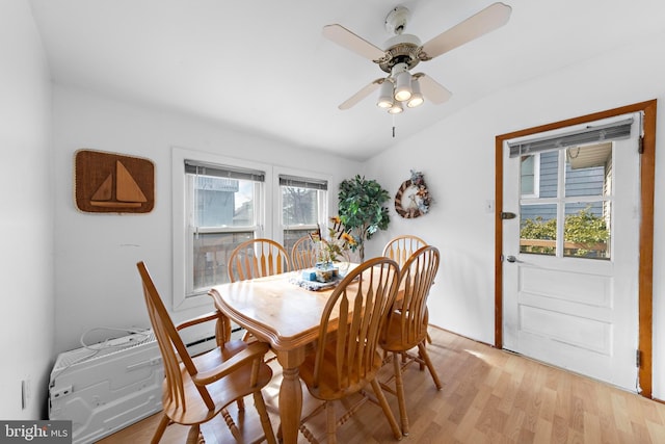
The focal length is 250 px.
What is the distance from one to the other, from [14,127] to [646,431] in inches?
140

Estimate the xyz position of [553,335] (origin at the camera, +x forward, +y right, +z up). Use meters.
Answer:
(2.08, 1.87, -0.96)

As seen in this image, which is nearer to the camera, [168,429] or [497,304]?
[168,429]

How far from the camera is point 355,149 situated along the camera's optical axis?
3.18 meters

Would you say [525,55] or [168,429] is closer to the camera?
[168,429]

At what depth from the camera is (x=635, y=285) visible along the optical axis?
1.76 meters

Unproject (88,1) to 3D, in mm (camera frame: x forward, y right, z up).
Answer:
(1168, -1158, 1046)

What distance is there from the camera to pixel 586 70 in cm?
189

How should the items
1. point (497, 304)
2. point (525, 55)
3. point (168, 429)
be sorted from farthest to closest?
point (497, 304) → point (525, 55) → point (168, 429)

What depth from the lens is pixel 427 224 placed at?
2.87 metres

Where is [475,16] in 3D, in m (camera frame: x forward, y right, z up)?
(1.02, 0.59, 0.85)

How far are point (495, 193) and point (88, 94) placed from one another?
333cm

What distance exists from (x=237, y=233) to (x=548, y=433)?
2.72 m

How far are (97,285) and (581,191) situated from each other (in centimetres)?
369

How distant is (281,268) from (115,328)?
4.06 ft

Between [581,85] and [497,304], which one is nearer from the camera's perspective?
[581,85]

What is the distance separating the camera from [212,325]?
2.22 meters

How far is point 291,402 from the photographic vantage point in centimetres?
105

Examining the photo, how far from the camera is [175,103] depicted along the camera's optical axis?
6.27 feet

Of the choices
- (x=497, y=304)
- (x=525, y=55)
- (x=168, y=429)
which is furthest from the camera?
(x=497, y=304)

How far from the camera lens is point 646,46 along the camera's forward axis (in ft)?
5.50

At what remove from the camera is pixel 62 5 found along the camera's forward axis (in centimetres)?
117

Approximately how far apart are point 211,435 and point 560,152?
3225 mm
